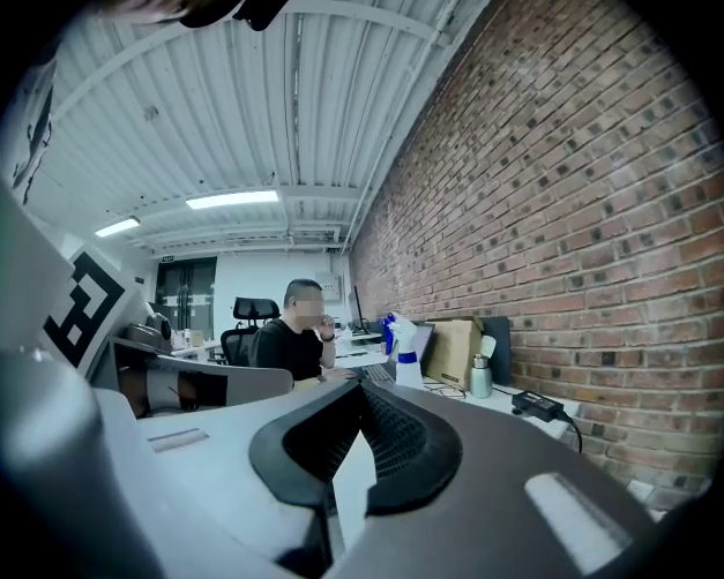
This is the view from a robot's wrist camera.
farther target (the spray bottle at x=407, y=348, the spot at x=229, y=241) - The spot at x=229, y=241
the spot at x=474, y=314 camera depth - 72.8 cm
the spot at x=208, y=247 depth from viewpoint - 276.3 cm
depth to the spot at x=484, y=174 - 60.1 cm
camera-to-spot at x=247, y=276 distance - 313.2 cm
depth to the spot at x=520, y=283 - 51.1 cm
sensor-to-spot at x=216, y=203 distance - 151.2 cm
